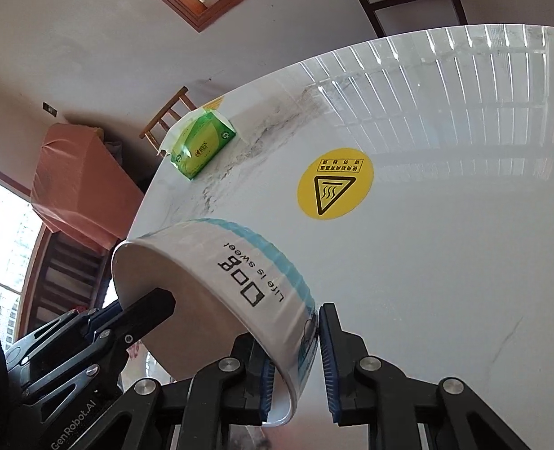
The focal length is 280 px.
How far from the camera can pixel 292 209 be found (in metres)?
0.330

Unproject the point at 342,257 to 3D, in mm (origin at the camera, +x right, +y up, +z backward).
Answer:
(63, -31, -260)

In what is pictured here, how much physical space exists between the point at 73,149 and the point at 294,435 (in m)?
2.441

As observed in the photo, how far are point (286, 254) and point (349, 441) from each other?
204 millimetres

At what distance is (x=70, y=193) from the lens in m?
1.755

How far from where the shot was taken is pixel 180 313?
6.31 inches

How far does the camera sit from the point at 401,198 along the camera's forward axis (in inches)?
9.70

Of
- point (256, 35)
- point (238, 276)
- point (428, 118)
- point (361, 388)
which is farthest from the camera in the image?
point (256, 35)

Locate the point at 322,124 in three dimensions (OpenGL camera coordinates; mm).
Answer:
(62, 143, -371)

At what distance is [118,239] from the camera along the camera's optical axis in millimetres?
2122

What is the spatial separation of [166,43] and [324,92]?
117.6 cm

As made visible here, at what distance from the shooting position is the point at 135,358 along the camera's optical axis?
375mm

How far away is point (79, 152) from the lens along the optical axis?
176.4cm

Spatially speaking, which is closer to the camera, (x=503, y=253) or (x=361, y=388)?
(x=361, y=388)

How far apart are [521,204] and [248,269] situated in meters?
0.230

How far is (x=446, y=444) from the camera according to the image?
0.141ft

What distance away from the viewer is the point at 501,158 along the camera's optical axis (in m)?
0.193

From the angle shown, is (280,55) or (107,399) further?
(280,55)

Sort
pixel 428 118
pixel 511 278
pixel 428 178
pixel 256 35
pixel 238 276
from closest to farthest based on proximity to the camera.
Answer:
pixel 238 276
pixel 511 278
pixel 428 178
pixel 428 118
pixel 256 35

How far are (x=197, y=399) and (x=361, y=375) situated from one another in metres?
0.048

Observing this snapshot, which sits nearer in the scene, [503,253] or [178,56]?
[503,253]

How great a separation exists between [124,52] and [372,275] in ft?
5.536

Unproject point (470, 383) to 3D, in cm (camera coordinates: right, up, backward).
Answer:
(13.9, -11.4, -13.9)
